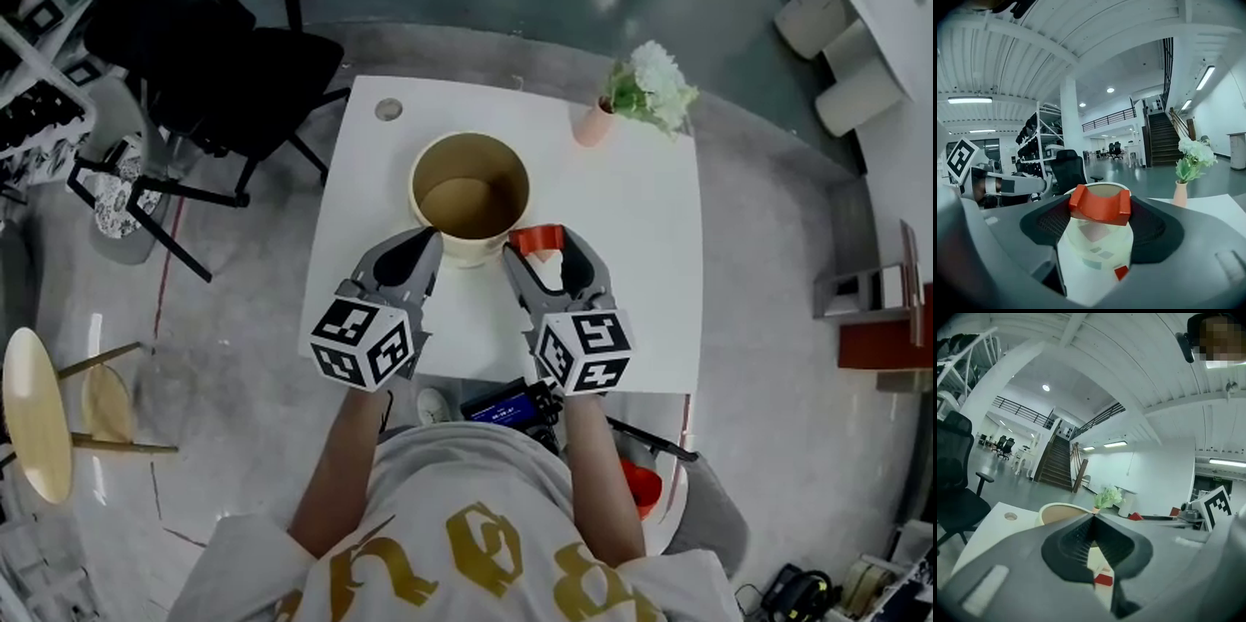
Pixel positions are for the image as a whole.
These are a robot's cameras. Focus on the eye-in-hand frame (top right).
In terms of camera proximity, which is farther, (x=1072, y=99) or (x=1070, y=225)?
(x=1072, y=99)

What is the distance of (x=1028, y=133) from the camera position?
69.36 inches

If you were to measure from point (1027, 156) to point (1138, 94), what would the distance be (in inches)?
255.12

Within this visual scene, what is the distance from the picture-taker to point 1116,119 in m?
5.674

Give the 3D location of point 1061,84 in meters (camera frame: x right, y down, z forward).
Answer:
(-0.648, -1.429, 1.581)

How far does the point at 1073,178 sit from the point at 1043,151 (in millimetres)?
819

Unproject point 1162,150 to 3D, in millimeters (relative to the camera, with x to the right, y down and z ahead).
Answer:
(2350, -119, 2517)

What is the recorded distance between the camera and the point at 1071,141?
1552 millimetres

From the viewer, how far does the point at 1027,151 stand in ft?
5.835

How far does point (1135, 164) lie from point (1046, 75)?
3763mm

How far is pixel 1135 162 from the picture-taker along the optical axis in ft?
10.626

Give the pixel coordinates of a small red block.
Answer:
[1120, 273]

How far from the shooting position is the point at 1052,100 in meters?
2.484

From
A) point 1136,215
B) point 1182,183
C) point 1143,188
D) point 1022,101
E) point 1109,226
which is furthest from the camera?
point 1022,101

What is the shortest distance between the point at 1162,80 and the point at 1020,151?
692.8 cm

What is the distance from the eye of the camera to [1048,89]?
197.1cm

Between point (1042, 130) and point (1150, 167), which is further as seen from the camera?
point (1150, 167)

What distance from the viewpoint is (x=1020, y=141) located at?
2.276 metres
